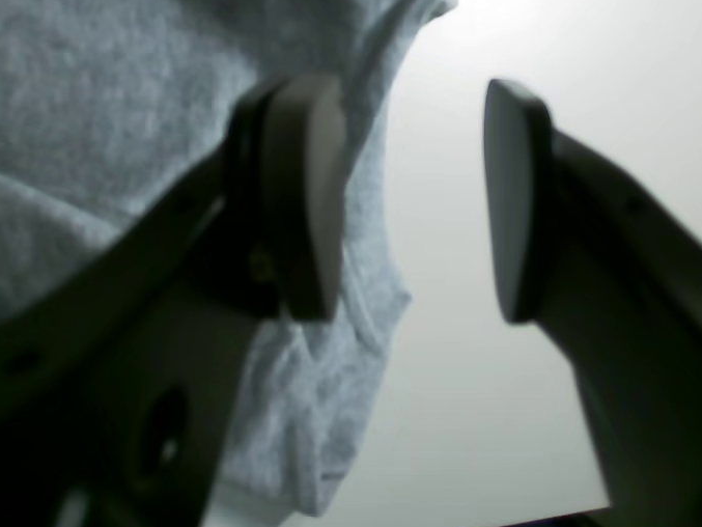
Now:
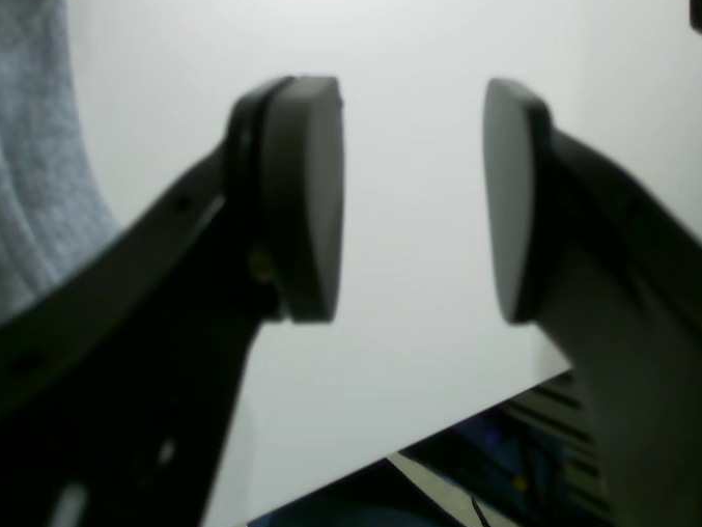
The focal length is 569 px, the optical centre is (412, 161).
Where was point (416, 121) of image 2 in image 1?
hidden
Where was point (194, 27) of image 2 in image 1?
[462, 132]
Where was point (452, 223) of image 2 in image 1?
hidden
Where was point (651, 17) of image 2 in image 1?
out of view
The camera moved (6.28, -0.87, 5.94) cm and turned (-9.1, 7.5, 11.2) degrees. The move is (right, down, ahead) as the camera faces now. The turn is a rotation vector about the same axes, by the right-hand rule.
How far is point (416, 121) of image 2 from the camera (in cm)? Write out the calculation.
Same point in image 1: hidden, so can't triangulate
Estimated depth ≈ 28.6 cm
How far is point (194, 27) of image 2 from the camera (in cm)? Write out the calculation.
Same point in image 1: (462, 132)
Lens distortion: small
With the camera's turn undone = (462, 132) rotated by (9.1, -7.5, -11.2) degrees = (372, 38)
Parallax in x = 372 − 194 = 178 px
Pixels from centre = 372 − 412 = -40 px
Depth = (focal length × move right − pixels from centre × move ahead) / parallax = (569 × 6.28 − (-40) × 5.94) / 178 = (3573.32 − (-237.6)) / 178 = 3810.92 / 178 = 21.4 cm
